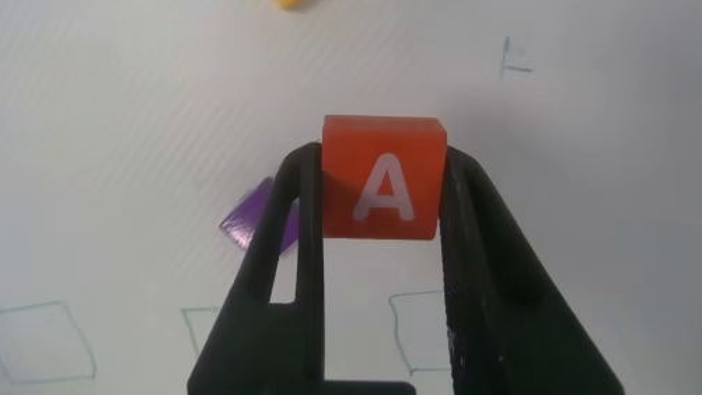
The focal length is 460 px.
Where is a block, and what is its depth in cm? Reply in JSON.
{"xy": [383, 195], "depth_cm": 11.5}
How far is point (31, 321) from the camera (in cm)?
25.2
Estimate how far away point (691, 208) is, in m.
0.210
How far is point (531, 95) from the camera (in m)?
0.201
